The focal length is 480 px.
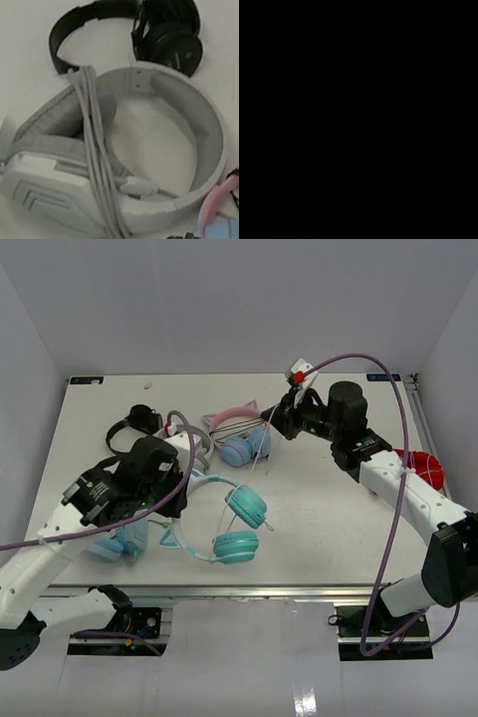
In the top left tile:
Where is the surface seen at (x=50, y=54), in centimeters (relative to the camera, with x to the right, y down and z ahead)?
(-7.3, -7.0, 56.4)

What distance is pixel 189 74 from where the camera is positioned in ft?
1.780

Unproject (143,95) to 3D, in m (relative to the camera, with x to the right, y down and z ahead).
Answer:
(0.027, -0.025, 0.539)

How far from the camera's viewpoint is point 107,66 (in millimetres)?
486

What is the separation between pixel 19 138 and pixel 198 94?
17.1 centimetres

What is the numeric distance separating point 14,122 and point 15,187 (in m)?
0.061

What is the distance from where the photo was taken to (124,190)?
38.6 centimetres

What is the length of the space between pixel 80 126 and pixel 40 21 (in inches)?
9.97

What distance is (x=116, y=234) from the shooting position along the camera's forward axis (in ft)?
1.290

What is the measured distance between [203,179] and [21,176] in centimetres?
15.2

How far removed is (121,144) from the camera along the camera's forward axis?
20.01 inches

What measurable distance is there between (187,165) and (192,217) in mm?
60

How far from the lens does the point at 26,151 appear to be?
0.398m

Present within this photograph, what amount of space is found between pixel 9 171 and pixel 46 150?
0.036 meters

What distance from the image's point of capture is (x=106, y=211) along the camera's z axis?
0.379 meters

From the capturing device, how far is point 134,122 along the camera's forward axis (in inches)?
20.64

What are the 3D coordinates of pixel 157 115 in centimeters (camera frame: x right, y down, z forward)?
(4.2, -0.4, 52.5)

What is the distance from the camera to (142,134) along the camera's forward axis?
0.512 metres
